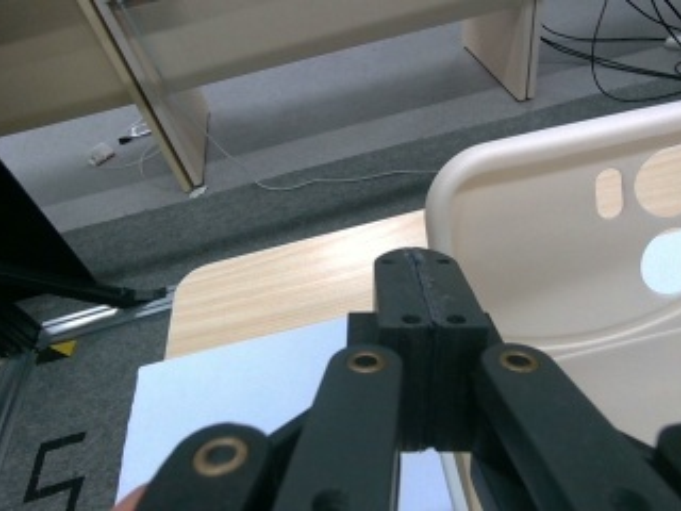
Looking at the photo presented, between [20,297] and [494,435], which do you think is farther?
[20,297]

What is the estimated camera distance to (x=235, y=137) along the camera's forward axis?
1779mm

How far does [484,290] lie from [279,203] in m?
1.352

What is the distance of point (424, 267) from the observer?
0.095 m

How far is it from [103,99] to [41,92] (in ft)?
0.473

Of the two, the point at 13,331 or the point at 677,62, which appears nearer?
the point at 13,331

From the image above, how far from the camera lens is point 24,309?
1.237 meters

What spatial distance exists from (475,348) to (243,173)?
1584 mm

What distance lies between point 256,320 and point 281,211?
112.3 cm

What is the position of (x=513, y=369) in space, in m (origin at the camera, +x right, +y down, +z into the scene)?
(0.026, 0.017, 0.066)

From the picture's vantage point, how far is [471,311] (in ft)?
0.253

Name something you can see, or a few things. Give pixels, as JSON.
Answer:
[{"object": "case", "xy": [613, 256]}]

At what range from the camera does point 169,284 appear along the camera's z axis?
127.1 cm

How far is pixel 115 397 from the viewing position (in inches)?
40.56

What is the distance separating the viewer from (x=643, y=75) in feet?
4.976

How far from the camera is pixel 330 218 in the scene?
1.333 meters

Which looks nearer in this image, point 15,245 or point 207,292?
point 207,292

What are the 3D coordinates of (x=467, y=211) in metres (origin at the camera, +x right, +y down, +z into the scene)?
(0.026, -0.009, 0.094)
